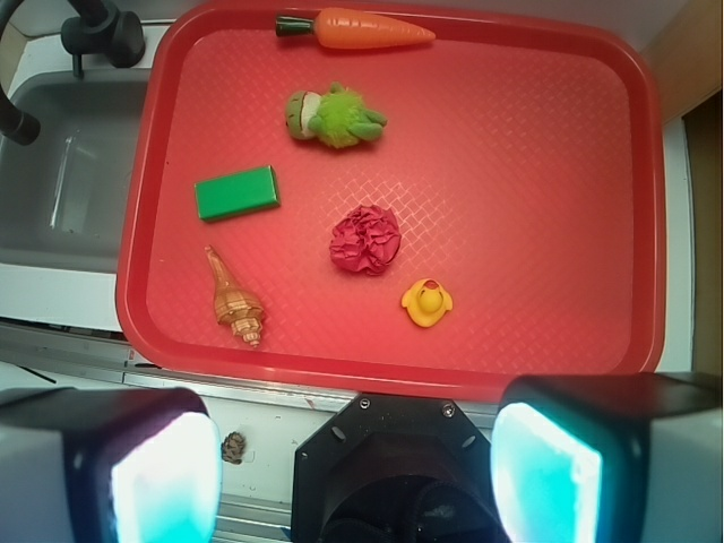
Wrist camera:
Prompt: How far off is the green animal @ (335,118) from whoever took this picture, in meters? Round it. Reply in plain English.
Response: The range from the camera to the green animal @ (335,118) is 0.28 meters.

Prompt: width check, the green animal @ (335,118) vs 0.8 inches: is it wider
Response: Yes.

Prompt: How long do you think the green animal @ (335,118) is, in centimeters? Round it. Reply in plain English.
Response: The maximum extent of the green animal @ (335,118) is roughly 6 centimeters.

